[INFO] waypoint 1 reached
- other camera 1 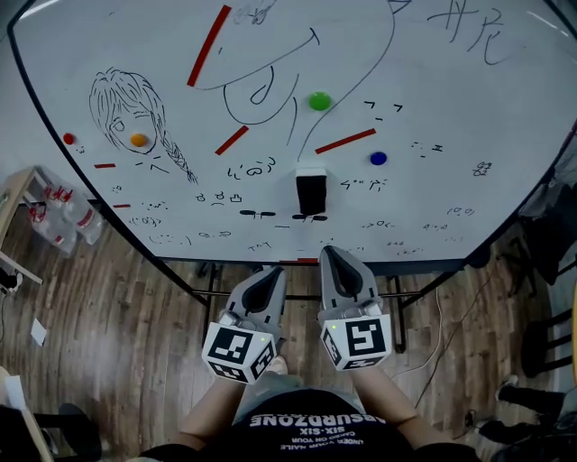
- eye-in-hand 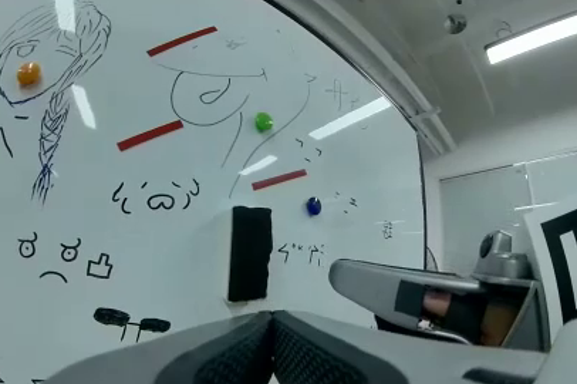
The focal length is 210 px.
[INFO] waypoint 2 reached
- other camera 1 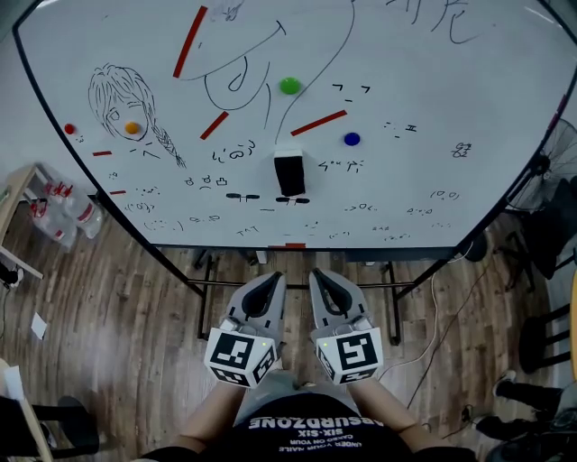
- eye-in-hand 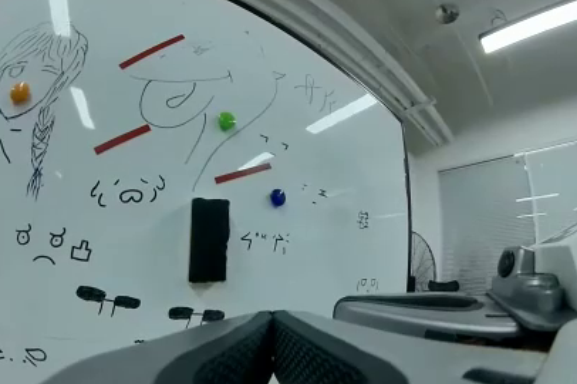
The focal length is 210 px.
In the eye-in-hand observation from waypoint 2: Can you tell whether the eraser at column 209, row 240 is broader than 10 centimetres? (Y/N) N.
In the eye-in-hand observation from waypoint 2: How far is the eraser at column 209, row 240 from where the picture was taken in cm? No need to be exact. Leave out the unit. 27
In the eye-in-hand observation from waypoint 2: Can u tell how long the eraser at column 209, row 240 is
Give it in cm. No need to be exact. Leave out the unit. 11
